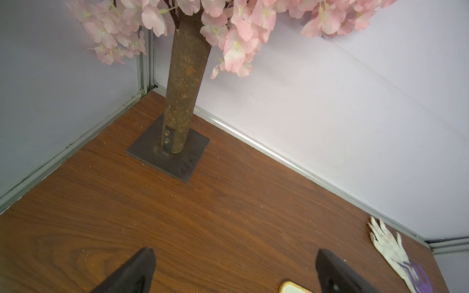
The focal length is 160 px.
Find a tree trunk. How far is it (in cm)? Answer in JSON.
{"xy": [191, 47], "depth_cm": 21.5}
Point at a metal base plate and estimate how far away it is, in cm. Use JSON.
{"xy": [178, 165], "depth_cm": 38.1}
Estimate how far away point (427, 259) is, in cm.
55.7
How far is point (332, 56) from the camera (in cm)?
34.7
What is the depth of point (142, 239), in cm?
28.2
